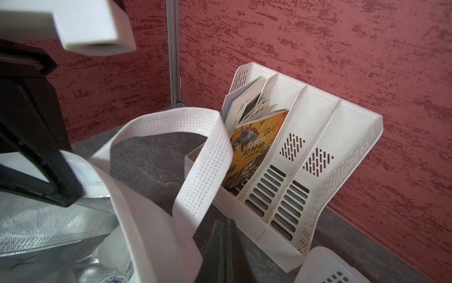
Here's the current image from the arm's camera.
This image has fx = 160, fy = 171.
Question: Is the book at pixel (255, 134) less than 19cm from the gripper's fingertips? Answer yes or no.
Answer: No.

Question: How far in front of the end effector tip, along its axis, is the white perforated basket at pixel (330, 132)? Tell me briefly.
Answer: Roughly 30.8cm.

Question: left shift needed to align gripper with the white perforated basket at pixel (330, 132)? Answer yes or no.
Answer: No.

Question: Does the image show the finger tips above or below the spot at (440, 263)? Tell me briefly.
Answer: The finger tips appear above the spot at (440, 263) in the image.

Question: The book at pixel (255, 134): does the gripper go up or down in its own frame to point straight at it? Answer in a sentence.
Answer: Move down.

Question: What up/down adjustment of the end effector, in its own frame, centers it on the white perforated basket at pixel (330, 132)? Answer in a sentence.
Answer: Shift 7.9cm down.

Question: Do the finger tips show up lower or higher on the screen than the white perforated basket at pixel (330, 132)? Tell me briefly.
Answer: The finger tips are lower in the picture.

